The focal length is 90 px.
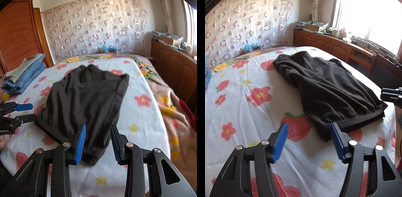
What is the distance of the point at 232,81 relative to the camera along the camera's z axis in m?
0.196

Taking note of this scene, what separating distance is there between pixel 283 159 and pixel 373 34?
185.9 centimetres

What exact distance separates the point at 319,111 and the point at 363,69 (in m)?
1.386

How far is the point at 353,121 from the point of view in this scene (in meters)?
0.135

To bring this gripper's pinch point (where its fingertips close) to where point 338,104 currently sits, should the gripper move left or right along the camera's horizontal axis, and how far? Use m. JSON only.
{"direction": "right", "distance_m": 0.052}

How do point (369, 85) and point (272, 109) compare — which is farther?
point (369, 85)

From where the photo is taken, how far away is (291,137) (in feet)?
0.407

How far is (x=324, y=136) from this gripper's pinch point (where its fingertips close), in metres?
0.026

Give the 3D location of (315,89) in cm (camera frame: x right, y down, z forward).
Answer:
(2.1, -1.4, 15.6)

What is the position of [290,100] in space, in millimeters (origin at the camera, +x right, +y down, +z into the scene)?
(-25, 3, 173)

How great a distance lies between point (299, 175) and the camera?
0.088 metres

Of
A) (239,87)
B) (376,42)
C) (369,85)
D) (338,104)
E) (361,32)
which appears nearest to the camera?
(338,104)

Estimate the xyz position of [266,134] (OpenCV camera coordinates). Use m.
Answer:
(-0.054, 0.051, 0.121)

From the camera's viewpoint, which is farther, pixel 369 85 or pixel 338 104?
pixel 369 85

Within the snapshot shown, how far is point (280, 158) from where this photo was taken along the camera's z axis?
0.101m

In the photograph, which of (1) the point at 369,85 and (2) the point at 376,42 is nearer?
(1) the point at 369,85

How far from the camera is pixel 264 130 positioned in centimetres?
12.5

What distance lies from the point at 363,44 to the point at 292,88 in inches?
61.94

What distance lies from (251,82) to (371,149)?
0.809ft

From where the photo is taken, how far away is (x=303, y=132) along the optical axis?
0.131 m

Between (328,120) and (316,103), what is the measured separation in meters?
0.035

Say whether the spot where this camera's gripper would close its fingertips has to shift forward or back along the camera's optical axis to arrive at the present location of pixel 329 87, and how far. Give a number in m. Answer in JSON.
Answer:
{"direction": "forward", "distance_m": 0.040}

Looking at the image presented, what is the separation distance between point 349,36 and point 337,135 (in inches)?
67.80

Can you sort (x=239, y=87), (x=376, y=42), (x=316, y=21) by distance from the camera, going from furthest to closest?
(x=316, y=21)
(x=376, y=42)
(x=239, y=87)

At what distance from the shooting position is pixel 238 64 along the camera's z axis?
10.22 inches

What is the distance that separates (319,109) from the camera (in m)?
0.148

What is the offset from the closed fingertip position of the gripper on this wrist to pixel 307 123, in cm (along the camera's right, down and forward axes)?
(-0.2, -0.1, 1.4)
